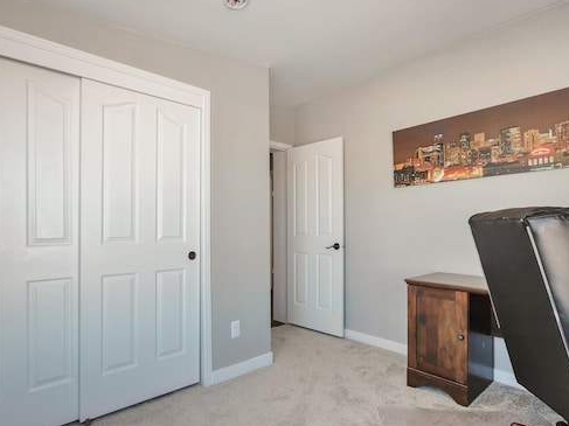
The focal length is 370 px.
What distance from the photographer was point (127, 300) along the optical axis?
86.2 inches

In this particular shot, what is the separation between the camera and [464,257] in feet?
8.71

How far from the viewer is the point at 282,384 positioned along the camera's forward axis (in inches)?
96.8

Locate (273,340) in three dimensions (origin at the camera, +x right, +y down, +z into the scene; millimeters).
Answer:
(-100, 1177, 3376)

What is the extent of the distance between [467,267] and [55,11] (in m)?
3.02

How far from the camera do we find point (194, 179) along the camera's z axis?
2.48 metres

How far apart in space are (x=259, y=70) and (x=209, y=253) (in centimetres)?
146

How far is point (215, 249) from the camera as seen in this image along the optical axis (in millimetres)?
2567

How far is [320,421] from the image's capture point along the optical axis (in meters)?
2.00

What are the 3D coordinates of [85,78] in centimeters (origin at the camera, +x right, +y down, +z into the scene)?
(-112, -76, 208)

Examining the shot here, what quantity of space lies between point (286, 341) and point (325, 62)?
7.88 feet

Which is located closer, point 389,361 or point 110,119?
point 110,119

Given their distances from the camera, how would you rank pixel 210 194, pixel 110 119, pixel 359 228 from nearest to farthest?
pixel 110 119 < pixel 210 194 < pixel 359 228

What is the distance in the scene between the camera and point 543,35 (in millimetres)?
2341

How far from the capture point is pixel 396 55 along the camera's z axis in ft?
9.44

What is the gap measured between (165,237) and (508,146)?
7.54 feet

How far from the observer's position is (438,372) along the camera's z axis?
7.55ft

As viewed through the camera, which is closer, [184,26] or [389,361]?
[184,26]

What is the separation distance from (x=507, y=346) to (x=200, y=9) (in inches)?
92.6

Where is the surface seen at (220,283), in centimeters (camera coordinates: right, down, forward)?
(-46, 50, 258)

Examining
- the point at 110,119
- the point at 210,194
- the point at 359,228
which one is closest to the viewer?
the point at 110,119

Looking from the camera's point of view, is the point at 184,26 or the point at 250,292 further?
the point at 250,292

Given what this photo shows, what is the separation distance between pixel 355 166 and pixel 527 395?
2.10 metres
